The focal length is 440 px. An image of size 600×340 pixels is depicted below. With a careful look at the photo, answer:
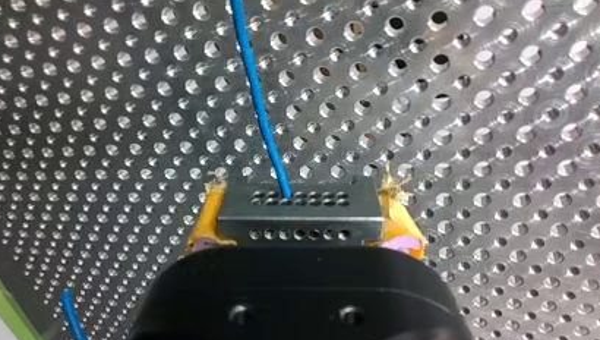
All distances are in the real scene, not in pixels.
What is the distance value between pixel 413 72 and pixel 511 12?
1.93 inches

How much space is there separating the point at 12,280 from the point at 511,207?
18.33 inches

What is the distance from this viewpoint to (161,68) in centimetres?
25.9

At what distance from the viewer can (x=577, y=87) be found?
20.7 cm

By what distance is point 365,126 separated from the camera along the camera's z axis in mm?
245

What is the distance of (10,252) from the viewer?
1.364 feet

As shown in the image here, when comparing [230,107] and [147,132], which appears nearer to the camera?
[230,107]

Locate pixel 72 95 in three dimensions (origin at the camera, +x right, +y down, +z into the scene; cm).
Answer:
(-15.0, -4.9, 29.0)

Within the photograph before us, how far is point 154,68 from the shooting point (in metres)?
0.261

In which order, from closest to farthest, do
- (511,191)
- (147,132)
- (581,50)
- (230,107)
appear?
(581,50), (511,191), (230,107), (147,132)

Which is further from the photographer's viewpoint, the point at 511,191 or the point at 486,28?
the point at 511,191

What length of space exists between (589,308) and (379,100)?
7.31 inches

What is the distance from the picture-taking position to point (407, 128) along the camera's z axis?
23.8 centimetres

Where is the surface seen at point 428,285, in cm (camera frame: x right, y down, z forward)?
(2.3, 2.1, 7.8)

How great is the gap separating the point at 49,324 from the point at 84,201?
0.220m

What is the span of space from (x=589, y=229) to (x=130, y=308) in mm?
369

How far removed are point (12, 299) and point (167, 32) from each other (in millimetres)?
388

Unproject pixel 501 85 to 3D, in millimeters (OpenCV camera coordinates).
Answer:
(97, -41, 213)

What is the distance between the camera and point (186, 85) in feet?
0.859

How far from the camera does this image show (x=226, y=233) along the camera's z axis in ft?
0.381

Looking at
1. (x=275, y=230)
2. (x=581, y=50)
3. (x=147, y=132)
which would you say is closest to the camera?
(x=275, y=230)

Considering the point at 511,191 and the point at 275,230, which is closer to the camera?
the point at 275,230

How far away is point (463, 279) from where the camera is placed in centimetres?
28.3
